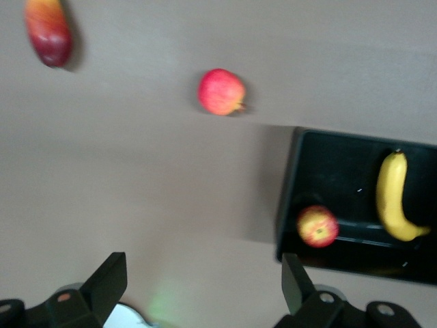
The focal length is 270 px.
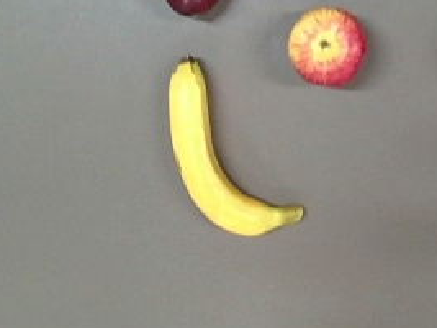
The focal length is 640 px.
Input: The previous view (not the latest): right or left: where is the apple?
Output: right
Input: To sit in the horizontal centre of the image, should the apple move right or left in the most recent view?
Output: left
